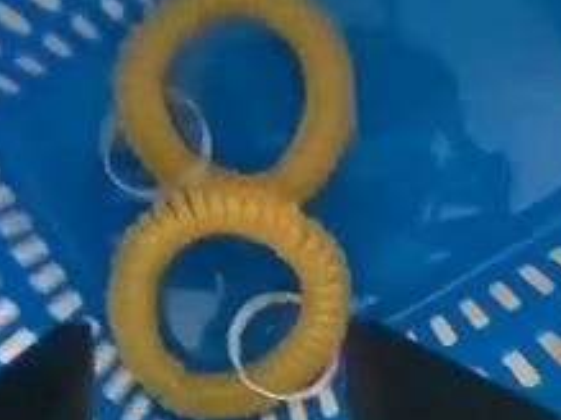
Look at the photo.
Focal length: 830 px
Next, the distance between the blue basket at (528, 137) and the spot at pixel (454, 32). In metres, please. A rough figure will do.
0.03 m
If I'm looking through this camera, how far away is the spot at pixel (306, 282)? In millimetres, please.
177 mm
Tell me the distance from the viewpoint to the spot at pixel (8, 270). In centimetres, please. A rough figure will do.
16 cm
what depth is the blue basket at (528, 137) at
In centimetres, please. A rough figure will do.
19 cm
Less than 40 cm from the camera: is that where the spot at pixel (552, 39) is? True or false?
true
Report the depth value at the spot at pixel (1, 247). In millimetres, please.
165 mm
